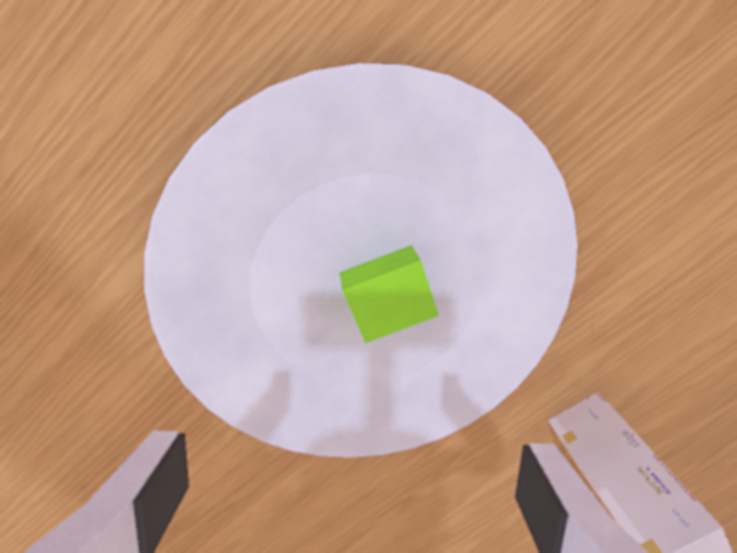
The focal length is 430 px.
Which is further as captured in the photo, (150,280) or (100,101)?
(150,280)

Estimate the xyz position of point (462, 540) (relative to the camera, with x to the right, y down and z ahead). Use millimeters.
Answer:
(75, 211, 347)

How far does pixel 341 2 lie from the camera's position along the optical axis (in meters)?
0.180

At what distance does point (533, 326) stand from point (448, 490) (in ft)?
0.495

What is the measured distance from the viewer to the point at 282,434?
0.257 metres

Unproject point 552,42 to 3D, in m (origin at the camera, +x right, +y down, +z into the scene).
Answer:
(0.084, -0.107, 0.198)

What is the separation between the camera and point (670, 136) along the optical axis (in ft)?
0.736

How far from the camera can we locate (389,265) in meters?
0.215

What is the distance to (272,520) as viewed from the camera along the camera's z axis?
308mm

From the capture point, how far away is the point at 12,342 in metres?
0.225

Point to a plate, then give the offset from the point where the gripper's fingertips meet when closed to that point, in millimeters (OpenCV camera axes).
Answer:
[338,209], offset (-11, -78, 110)

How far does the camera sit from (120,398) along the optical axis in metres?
0.248

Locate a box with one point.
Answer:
(635, 481)

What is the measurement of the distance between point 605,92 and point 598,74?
0.010 m

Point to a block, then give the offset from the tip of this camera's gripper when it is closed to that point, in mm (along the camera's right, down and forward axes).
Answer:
(389, 294), offset (14, -36, 110)

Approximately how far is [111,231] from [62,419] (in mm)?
124

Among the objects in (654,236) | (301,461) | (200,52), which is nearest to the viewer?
(200,52)

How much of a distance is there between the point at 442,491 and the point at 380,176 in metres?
0.239

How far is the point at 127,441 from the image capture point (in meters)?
0.261

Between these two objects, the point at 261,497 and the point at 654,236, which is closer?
the point at 654,236
